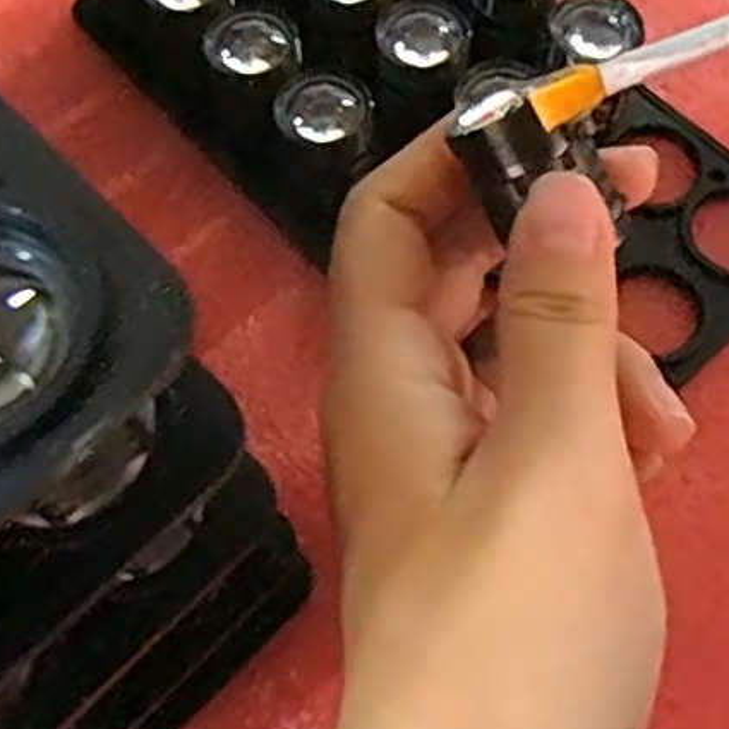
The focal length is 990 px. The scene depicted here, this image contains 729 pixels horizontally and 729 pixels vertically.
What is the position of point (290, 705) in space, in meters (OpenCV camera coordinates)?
(-0.016, 0.071, 0.215)

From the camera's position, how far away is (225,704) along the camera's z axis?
0.214 metres

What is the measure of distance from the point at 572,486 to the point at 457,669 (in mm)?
33

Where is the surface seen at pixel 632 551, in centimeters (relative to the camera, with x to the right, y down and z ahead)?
(4.0, 2.8, 15.3)

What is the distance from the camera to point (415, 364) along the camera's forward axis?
0.558 feet

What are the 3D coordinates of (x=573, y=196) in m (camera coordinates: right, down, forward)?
(0.036, -0.029, 0.171)

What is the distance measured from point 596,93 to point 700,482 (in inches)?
4.01

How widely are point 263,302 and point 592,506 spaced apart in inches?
4.71

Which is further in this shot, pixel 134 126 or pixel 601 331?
pixel 134 126

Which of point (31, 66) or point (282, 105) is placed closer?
point (282, 105)

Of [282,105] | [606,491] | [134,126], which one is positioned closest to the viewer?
[606,491]

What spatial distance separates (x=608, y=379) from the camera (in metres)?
0.162

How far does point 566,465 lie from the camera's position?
0.509ft

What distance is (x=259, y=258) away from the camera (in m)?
0.255

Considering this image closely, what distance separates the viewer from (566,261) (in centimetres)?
16.8

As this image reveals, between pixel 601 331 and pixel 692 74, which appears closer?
pixel 601 331

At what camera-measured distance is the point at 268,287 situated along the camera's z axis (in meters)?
0.252

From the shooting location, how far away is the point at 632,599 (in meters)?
0.153

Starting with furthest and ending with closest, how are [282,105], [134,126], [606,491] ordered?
[134,126] > [282,105] > [606,491]

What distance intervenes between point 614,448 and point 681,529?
0.255ft

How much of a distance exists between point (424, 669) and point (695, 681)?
0.085 meters

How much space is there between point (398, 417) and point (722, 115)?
154mm

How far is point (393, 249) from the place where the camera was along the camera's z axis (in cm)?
18.2
